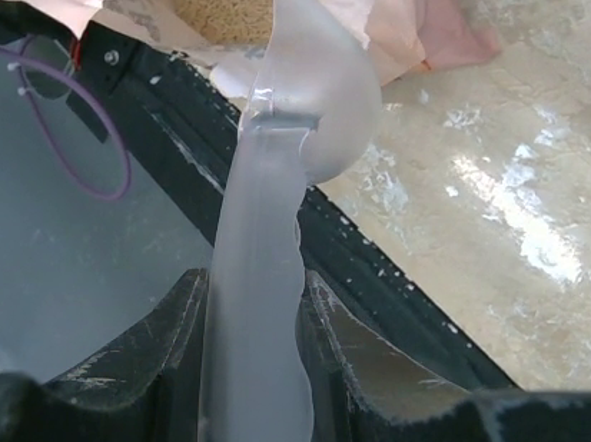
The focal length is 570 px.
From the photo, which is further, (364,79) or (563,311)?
(563,311)

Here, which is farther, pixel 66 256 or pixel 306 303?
pixel 66 256

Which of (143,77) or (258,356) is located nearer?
(258,356)

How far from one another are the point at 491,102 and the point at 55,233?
0.472m

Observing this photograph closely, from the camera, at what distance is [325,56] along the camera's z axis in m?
0.177

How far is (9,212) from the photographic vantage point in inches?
25.46

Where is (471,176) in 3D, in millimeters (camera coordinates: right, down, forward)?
(122, -31, 400)

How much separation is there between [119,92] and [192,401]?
0.483m

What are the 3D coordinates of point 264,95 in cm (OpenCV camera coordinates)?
(-1.0, -3.8, 16.8)

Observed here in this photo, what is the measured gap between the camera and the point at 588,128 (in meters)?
0.360

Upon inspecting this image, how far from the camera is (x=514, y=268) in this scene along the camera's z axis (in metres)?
0.399

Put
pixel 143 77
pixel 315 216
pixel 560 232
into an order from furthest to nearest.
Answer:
pixel 143 77 > pixel 315 216 > pixel 560 232

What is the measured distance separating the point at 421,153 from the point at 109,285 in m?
0.356

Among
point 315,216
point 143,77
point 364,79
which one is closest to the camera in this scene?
point 364,79

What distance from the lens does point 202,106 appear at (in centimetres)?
49.3

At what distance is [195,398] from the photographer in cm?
10.3

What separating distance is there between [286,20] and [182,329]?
0.117 m

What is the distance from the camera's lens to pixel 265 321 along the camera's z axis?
0.123 metres

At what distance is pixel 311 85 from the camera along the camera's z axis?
6.79 inches

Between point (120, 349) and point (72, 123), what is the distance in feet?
1.754

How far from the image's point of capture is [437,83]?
1.306 ft

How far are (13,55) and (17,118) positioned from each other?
0.069m

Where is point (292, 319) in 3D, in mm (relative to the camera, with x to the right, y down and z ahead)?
(-1, 22, 125)
